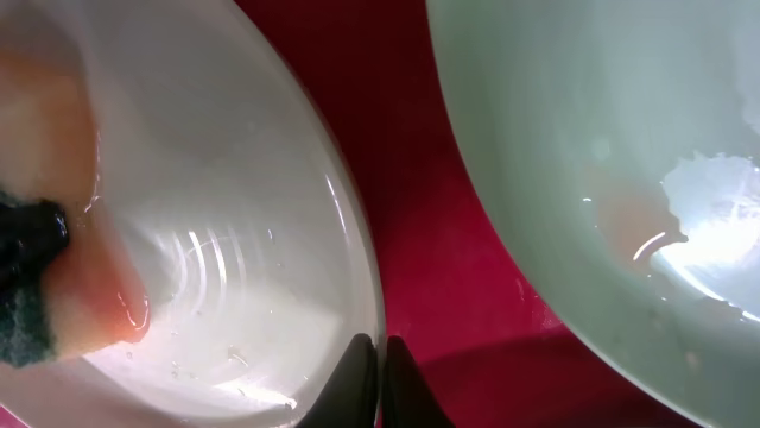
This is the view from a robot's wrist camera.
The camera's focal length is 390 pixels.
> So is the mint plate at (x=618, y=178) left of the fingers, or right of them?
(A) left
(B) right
B
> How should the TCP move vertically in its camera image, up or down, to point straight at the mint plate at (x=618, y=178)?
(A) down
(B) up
B
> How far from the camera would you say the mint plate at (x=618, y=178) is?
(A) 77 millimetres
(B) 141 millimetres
A
